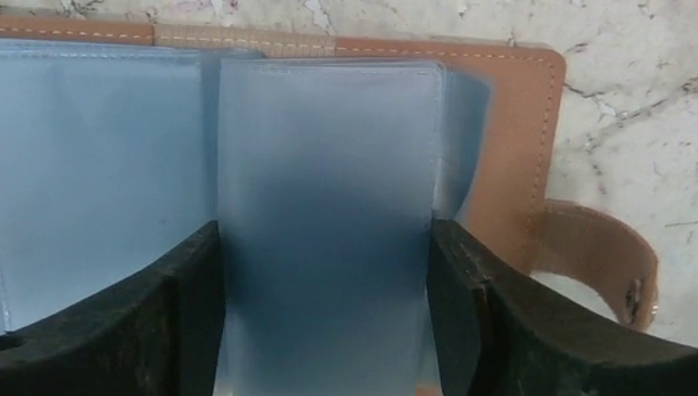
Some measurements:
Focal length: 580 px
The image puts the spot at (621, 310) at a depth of 15 cm.
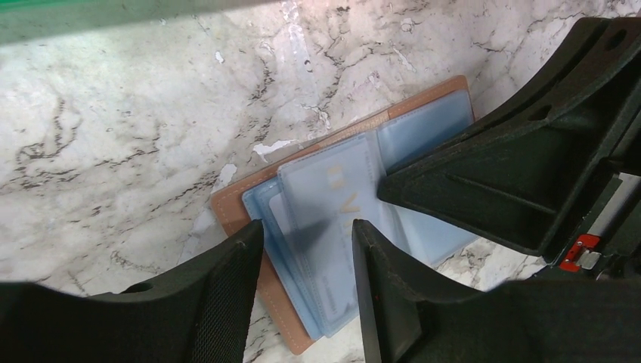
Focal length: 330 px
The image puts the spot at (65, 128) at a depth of 12 cm.
